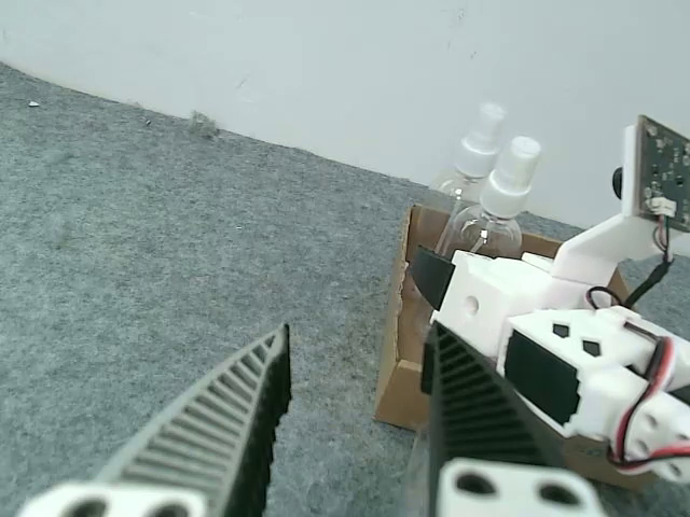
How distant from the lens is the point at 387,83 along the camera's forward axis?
43.6cm

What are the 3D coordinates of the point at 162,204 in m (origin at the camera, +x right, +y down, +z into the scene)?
(-0.140, -0.044, 0.378)

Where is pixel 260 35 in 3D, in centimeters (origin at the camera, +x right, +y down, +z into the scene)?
(-7.3, -19.8, 42.8)

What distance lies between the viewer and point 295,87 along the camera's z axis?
0.45 metres

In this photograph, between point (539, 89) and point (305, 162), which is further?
point (305, 162)

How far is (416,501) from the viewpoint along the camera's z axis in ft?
0.79

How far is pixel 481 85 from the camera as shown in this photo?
42.5 cm

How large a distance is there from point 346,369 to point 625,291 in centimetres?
20.3

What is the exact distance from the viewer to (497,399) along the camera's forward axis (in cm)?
9.6

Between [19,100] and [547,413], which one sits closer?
[547,413]

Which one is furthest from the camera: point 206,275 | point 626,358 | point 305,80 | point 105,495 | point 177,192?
point 305,80

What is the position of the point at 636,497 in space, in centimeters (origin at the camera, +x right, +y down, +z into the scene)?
(16.3, 13.1, 26.8)

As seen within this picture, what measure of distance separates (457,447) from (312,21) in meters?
0.41

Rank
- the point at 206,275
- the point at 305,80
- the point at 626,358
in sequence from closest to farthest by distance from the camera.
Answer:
the point at 626,358 → the point at 206,275 → the point at 305,80

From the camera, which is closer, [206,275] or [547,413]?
[547,413]

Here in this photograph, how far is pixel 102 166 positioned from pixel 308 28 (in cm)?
20.8

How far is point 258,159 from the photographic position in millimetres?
457

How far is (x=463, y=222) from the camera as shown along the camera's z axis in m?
0.29

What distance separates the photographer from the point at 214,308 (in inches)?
12.13

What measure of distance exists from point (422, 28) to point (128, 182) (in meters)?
0.27

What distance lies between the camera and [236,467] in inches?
3.06

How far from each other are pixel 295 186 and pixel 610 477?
313mm

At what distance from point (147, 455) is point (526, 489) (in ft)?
0.20
